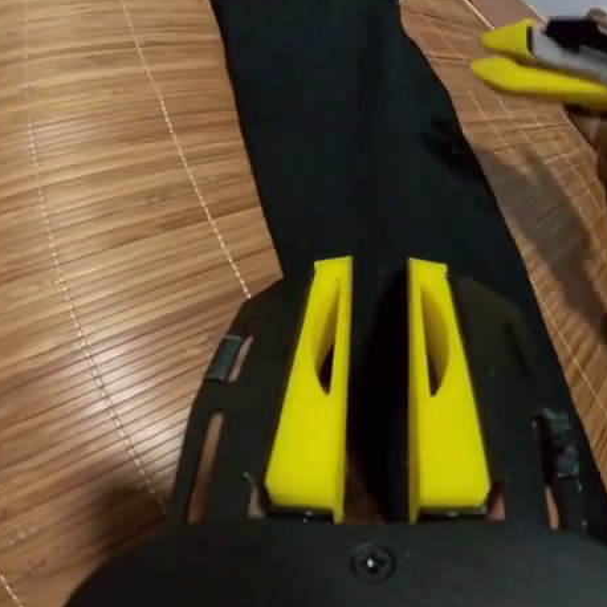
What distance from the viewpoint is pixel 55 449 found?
0.441ft

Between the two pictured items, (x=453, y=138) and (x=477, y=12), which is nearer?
(x=453, y=138)

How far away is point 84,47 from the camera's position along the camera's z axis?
0.21 metres

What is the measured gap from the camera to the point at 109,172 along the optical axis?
19.0 centimetres

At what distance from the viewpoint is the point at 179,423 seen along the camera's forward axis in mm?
159

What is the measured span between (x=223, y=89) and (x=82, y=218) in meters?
0.14

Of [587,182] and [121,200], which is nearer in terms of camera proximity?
[121,200]

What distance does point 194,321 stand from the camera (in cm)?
17.9

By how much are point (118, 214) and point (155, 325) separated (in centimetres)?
6.4

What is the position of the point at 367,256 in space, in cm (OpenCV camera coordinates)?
(4.0, -3.0, 23.2)

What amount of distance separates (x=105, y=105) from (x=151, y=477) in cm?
21.2

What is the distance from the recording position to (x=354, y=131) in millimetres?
272

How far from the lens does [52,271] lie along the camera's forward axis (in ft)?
0.53

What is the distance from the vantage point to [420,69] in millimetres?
360

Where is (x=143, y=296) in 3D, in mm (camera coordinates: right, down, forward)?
(-77, -3, 175)

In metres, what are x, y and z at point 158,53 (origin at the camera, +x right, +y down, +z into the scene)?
(-0.116, -0.180, 0.234)

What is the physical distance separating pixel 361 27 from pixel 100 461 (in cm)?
44.5

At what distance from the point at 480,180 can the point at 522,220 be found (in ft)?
0.21

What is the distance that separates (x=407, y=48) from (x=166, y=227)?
14.51 inches

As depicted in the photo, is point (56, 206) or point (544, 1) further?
point (544, 1)

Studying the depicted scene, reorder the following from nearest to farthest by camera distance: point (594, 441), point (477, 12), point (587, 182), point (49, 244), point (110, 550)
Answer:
point (110, 550), point (49, 244), point (594, 441), point (587, 182), point (477, 12)

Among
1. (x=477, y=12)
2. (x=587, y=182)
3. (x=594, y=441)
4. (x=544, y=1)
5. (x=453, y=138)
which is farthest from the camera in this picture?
(x=544, y=1)

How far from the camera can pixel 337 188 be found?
24.4 centimetres
